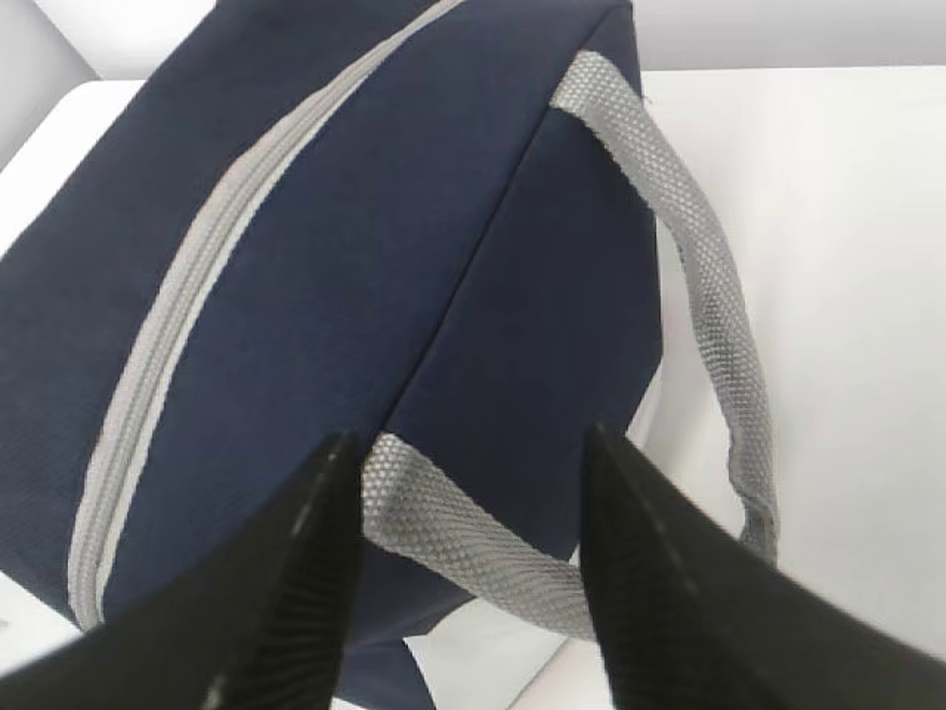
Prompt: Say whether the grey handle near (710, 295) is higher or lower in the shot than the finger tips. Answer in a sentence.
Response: In the shot, the grey handle near (710, 295) appears higher than the finger tips.

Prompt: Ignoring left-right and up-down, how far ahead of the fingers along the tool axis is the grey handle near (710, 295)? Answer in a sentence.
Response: The axial distance from the jaws to the grey handle near (710, 295) is 9.6 centimeters.

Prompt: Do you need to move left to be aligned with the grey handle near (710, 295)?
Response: Nope.

